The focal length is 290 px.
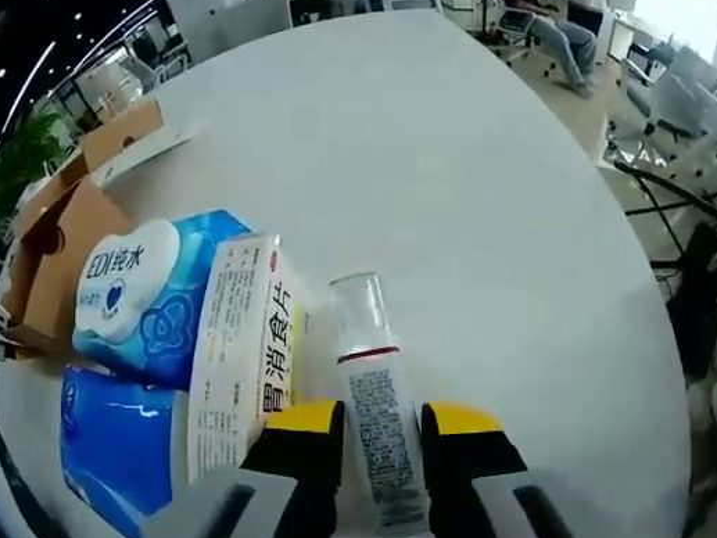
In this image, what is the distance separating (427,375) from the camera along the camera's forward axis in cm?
13.7

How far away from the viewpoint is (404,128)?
9.34 inches

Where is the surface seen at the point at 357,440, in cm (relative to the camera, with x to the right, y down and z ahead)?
(-0.1, 6.3, 9.5)

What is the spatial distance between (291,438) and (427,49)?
1.594 feet

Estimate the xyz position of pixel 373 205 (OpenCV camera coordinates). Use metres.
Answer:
(0.010, -0.043, 0.196)

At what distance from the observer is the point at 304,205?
8.18 inches

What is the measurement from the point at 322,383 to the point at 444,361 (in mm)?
64

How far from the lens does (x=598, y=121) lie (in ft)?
4.221

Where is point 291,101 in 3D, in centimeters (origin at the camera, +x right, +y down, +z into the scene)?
(-8.0, -19.9, 30.3)

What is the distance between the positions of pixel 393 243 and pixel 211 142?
265 mm

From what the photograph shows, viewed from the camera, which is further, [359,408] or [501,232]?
[501,232]

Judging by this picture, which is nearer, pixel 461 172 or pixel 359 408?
pixel 359 408

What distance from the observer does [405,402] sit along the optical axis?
98 millimetres

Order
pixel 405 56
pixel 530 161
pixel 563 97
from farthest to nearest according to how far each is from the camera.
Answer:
pixel 563 97, pixel 405 56, pixel 530 161

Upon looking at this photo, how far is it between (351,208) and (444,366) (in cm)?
11.9

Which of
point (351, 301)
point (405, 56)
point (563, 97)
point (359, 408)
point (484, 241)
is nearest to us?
point (359, 408)

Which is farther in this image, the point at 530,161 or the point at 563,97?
the point at 563,97

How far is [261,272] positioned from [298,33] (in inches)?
27.06

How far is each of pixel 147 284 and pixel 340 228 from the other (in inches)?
4.85

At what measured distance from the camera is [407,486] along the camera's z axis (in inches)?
3.33

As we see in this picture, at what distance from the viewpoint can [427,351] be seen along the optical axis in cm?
14.3

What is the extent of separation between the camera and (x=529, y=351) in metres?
0.132

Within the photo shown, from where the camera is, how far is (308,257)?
0.185 meters
